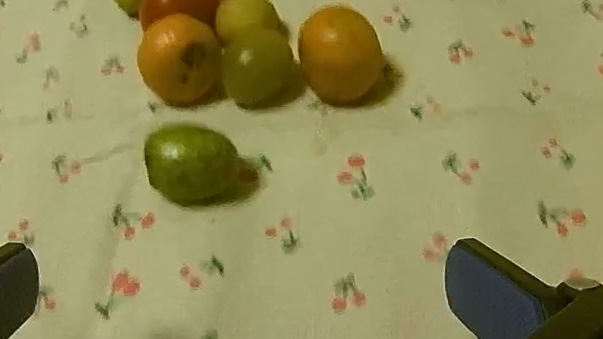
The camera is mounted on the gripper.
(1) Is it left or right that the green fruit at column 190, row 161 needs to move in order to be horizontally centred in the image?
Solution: Right
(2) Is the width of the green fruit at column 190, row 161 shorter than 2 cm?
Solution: No
